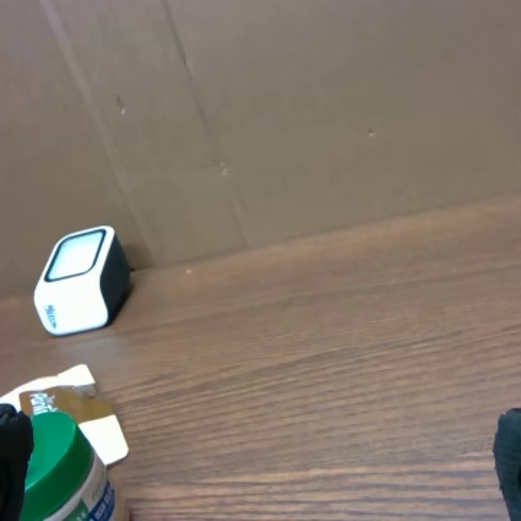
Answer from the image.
Were the two exactly the same model, which would appear bigger in this gripper's view, the green-lidded jar or the white barcode scanner?
the green-lidded jar
Would the green-lidded jar need a longer hook than the white barcode scanner to pull it in to the camera?
no
Would the green-lidded jar be cut away before the middle if you cropped the photo bit by bit from its left side?
yes
If this photo were flipped vertically, which side would the white barcode scanner be on, right or left?
left
Suppose a haze effect is added that grows stronger toward the top of the picture; which of the green-lidded jar or the white barcode scanner looks hazier?
the white barcode scanner
